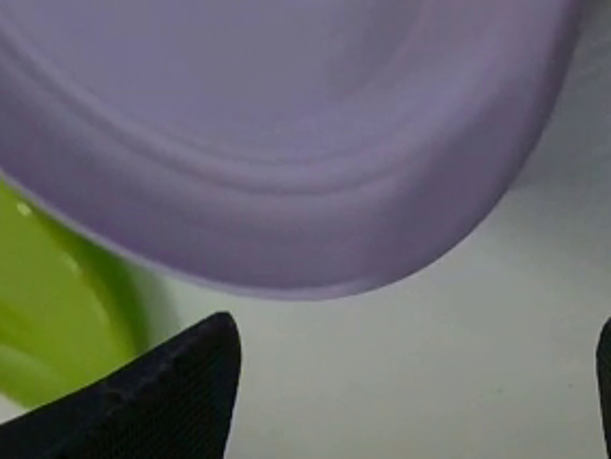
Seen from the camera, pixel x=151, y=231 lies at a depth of 20.9cm.
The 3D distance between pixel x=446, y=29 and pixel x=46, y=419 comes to 8.8cm.
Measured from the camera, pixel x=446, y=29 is 14.4cm away.
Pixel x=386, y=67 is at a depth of 15.9cm.
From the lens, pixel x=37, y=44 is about 22.0cm away.
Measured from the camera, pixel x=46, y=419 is 10.3cm away.
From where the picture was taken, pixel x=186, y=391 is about 12.4cm away.
